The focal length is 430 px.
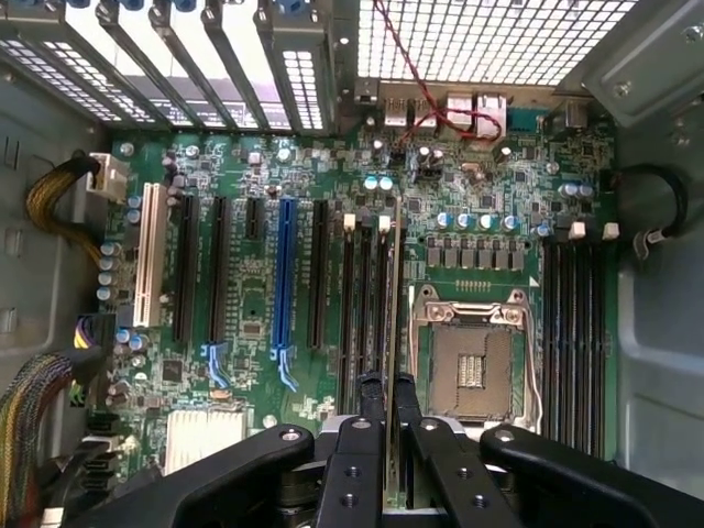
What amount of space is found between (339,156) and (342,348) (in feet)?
0.392

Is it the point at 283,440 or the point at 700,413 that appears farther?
the point at 700,413

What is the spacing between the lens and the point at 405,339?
264mm

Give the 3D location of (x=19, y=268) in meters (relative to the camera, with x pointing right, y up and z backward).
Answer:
(-0.164, 0.000, -0.212)

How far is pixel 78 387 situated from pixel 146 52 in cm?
16.7

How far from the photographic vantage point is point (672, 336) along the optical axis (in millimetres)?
226

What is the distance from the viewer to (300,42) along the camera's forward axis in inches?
6.81

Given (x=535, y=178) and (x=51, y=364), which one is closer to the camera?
(x=51, y=364)

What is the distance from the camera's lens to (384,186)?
0.866 feet

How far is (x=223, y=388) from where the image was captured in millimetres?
263

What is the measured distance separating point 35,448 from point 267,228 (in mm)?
159

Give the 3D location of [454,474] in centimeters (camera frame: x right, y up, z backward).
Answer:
(2.0, -4.1, -8.5)

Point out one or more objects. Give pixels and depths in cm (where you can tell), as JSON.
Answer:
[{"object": "ram", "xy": [393, 296]}, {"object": "empty processor socket", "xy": [475, 369], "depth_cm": 26.2}]

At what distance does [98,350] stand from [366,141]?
0.192 metres

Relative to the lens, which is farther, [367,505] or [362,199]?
[362,199]

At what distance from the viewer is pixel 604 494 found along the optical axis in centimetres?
8.0

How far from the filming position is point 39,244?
0.736ft

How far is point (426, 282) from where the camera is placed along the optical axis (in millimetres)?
268
